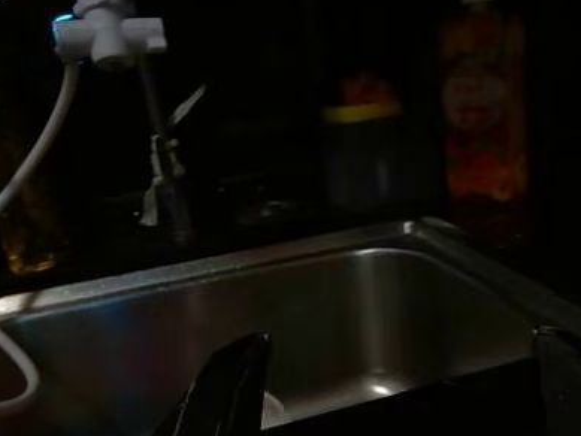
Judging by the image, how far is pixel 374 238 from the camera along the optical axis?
68.9cm

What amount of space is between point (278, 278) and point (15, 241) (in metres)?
0.27

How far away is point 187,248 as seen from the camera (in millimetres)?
686

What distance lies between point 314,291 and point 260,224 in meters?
0.10

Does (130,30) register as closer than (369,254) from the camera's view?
Yes

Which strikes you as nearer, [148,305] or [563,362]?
[563,362]

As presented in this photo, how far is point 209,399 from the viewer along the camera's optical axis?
8.6 centimetres

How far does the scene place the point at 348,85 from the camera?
0.70 m

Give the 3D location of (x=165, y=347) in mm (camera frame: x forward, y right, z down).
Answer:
(655, -133, 138)

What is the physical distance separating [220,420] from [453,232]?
1.868 feet

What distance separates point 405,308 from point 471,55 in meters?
0.28

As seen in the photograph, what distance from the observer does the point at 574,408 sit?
0.285 ft

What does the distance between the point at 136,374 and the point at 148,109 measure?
28.2 centimetres

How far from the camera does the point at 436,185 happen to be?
0.73m

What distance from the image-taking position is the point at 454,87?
659mm

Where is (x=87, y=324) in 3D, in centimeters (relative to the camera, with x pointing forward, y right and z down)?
(63.9, -20.7, 11.0)

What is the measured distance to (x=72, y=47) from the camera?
1.638 ft

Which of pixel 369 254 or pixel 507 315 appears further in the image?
pixel 369 254

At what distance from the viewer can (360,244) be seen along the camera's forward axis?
68.4cm

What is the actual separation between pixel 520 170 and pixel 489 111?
76 millimetres

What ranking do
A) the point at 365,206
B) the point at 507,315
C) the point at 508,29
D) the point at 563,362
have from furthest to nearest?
the point at 365,206, the point at 508,29, the point at 507,315, the point at 563,362

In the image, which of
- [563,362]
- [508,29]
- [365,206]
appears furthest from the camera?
[365,206]

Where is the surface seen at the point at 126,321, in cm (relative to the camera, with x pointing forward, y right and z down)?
(64.5, -17.0, 10.9)
